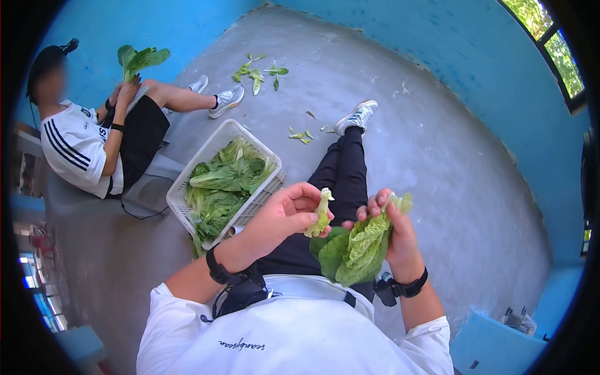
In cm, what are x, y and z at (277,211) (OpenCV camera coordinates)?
(-3.6, 4.7, 27.1)

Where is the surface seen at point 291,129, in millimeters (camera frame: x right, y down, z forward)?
(-71, -295, 1139)

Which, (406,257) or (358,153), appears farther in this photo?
(358,153)

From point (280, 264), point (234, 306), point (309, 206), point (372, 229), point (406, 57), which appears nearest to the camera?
point (372, 229)

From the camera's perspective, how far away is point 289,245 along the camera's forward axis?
1.625ft

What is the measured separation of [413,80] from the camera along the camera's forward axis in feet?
4.060

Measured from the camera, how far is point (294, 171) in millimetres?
1096

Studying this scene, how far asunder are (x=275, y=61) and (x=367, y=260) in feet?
4.627

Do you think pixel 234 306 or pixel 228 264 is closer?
pixel 228 264

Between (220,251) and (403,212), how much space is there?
0.287 m

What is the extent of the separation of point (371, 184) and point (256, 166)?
0.658 meters

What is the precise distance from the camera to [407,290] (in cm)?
27.6

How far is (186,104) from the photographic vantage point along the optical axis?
2.632 ft

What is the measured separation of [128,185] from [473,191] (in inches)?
88.69

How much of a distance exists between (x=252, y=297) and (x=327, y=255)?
204 mm

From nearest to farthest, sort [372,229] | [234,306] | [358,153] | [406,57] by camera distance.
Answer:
[372,229] < [234,306] < [358,153] < [406,57]

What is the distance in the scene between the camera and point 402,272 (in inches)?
11.13

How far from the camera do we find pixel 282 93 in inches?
46.86

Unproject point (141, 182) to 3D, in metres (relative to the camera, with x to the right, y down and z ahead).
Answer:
(-0.802, 0.022, 0.708)

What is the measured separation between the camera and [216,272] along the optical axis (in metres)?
0.262

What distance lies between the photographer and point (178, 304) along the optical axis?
22.6cm

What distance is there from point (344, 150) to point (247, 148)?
478 mm

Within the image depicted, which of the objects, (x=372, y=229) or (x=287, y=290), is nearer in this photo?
(x=372, y=229)
